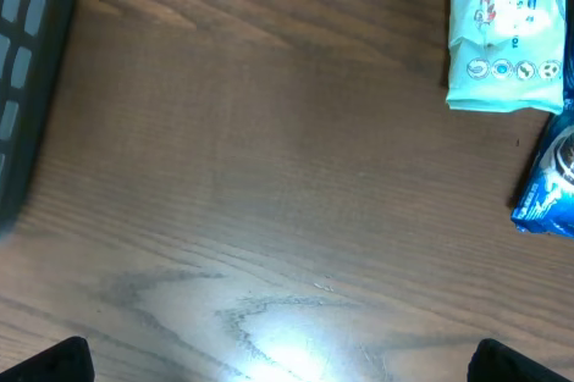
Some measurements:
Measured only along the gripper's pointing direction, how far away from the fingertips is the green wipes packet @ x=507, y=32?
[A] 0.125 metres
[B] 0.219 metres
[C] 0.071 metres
[B]
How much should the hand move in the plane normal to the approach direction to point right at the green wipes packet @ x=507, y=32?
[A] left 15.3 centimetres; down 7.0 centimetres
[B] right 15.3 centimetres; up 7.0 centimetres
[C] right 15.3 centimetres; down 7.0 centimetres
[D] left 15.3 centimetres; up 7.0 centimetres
[B]
